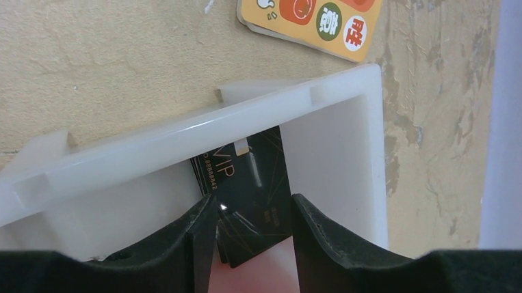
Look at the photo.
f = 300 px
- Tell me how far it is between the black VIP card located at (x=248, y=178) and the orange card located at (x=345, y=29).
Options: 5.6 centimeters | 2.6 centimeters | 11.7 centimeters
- 11.7 centimeters
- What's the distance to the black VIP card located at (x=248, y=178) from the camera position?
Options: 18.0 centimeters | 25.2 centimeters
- 18.0 centimeters
